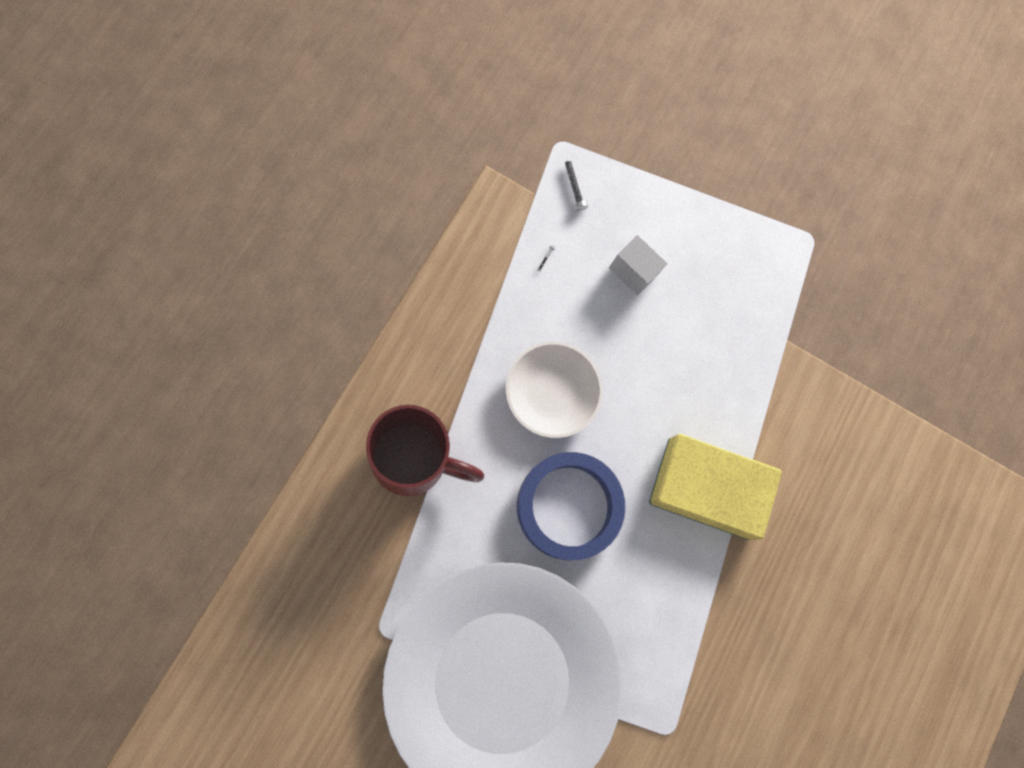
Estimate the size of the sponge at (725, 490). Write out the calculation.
Actual span ≈ 11.3 cm
Opposite edges: (659, 467), (771, 507)
Apparent span = √((771 - 659)² + (507 - 467)²) = 119 px
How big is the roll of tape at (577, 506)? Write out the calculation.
Actual span ≈ 10.3 cm
Opposite edges: (517, 506), (625, 506)
Apparent span = 625 - 517 = 108 px
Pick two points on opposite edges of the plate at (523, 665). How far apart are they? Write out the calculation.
Actual span ≈ 21.4 cm
Opposite edges: (385, 665), (619, 665)
Apparent span = 619 - 385 = 234 px
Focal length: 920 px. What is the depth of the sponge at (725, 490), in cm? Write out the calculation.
Depth = focal length × actual span / apparent span = 920 × 11.3 / 119 = 87.4 cm
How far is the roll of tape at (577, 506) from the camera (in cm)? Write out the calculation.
Depth = focal length × actual span / apparent span = 920 × 10.3 / 108 = 87.7 cm
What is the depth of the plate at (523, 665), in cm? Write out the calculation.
Depth = focal length × actual span / apparent span = 920 × 21.4 / 234 = 84.1 cm
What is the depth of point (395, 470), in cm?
87.5
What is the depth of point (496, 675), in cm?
84.9
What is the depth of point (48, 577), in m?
1.663
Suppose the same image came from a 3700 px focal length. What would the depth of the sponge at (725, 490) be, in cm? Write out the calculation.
Depth = focal length × actual span / apparent span = 3700 × 11.3 / 119 = 351.3 cm
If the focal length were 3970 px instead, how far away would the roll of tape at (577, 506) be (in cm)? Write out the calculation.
Depth = focal length × actual span / apparent span = 3970 × 10.3 / 108 = 378.6 cm
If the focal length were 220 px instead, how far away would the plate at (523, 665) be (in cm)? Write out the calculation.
Depth = focal length × actual span / apparent span = 220 × 21.4 / 234 = 20.1 cm
